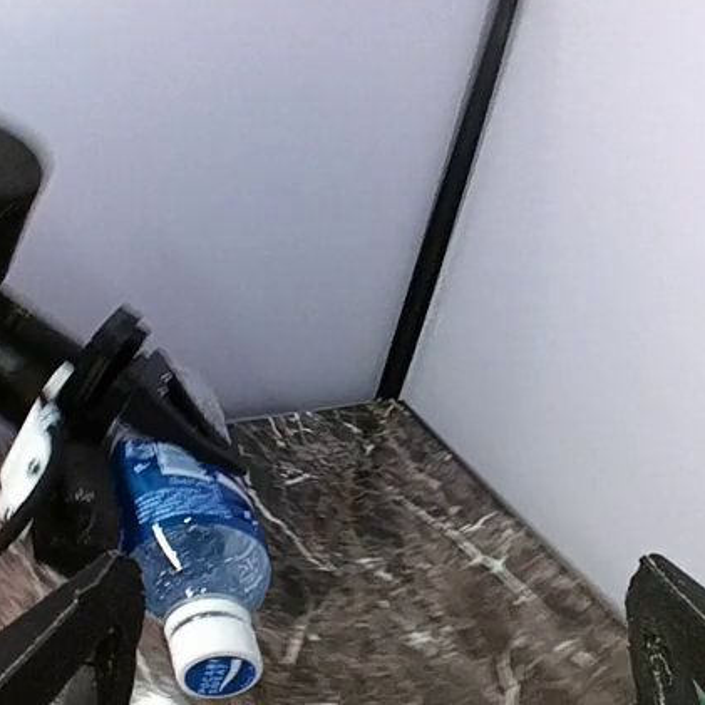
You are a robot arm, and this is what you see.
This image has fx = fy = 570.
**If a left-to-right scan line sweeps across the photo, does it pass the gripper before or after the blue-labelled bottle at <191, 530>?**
After

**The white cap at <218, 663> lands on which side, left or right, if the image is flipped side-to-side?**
Right

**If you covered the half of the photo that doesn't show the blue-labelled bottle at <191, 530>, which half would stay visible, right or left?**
Left

